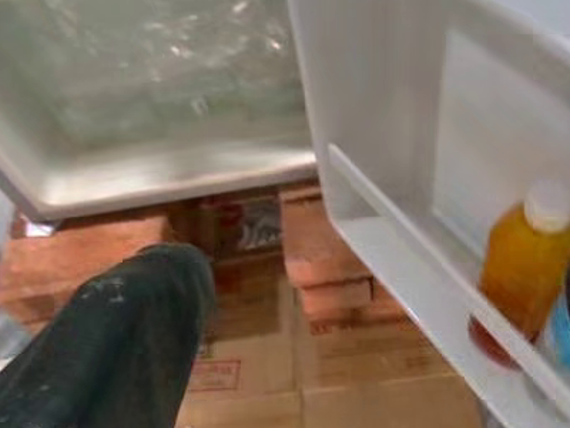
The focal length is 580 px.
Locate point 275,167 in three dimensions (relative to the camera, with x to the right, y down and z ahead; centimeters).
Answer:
(-1.1, -5.8, 75.8)

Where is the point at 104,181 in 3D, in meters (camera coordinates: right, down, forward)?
(-0.231, -0.040, 0.785)

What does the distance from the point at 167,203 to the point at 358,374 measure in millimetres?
362

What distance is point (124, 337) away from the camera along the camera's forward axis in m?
0.069

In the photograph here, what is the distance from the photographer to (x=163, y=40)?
69.4 cm

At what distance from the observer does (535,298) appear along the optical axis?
380 millimetres

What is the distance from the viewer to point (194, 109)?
781 millimetres

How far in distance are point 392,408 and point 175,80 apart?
52.3 cm

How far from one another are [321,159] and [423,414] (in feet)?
1.457

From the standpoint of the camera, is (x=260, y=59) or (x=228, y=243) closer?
(x=260, y=59)

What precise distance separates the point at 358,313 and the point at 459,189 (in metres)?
0.376

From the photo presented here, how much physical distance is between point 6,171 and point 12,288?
6.08 inches

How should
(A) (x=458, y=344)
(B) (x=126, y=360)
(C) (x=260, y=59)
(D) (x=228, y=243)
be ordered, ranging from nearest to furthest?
(B) (x=126, y=360), (A) (x=458, y=344), (C) (x=260, y=59), (D) (x=228, y=243)

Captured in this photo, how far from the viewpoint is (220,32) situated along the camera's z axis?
69.0 centimetres

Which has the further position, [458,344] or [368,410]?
[368,410]

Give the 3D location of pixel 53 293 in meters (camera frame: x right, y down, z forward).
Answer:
(-0.288, 0.100, 0.764)

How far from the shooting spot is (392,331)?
86.0 centimetres

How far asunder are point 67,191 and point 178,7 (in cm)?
28.2

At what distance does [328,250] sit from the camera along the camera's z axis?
736 millimetres

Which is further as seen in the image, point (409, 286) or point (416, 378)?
point (416, 378)

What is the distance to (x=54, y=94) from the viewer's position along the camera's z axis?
0.745 m

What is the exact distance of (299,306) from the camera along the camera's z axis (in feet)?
2.984

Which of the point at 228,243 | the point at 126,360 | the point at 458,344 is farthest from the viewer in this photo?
the point at 228,243
